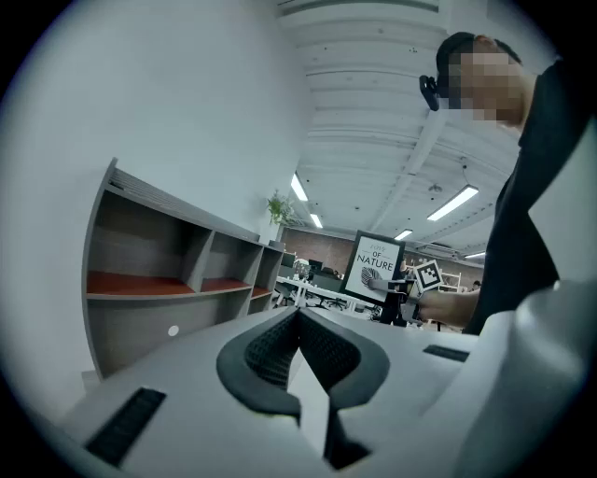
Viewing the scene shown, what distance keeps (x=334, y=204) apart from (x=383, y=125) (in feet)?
7.221

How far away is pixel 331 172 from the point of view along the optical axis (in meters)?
2.323

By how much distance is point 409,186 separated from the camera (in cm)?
200.7

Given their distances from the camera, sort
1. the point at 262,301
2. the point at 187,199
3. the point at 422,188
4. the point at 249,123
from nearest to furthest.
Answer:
the point at 187,199 → the point at 249,123 → the point at 262,301 → the point at 422,188

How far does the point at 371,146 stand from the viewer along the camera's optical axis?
159.3cm

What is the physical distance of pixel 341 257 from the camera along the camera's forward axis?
4.390 meters

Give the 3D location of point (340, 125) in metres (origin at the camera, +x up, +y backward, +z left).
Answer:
(1.428, -1.451, -0.522)

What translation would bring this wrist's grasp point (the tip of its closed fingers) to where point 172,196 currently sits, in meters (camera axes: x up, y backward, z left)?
(0.183, -0.223, 0.390)

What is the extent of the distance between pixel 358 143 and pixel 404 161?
2.424 feet

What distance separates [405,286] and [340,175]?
2453mm

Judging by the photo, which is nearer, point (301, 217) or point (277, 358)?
point (277, 358)

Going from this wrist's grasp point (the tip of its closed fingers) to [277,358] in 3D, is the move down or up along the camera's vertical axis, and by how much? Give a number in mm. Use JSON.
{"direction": "down", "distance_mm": 28}

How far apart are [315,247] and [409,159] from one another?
11.669 feet

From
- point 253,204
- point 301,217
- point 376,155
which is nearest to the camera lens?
point 253,204

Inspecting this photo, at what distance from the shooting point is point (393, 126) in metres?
1.203

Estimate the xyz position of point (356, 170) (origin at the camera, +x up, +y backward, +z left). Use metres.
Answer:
(1.130, -2.082, -0.957)

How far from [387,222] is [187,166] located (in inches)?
163.71

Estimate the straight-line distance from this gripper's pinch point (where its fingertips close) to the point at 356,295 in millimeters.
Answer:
347

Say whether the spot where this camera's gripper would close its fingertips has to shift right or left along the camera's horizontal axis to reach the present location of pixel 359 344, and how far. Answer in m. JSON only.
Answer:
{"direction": "right", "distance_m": 0.023}

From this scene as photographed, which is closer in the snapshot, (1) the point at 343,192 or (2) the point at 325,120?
(2) the point at 325,120

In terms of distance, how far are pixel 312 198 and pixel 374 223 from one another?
1824 millimetres

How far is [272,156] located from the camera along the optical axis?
82.3 cm

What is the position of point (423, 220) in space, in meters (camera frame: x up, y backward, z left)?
(0.451, -2.769, -3.036)

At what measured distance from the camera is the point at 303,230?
15.544 feet

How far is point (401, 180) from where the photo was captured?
191.1 centimetres

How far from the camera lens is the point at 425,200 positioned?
213.2cm

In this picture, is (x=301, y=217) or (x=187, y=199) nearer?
(x=187, y=199)
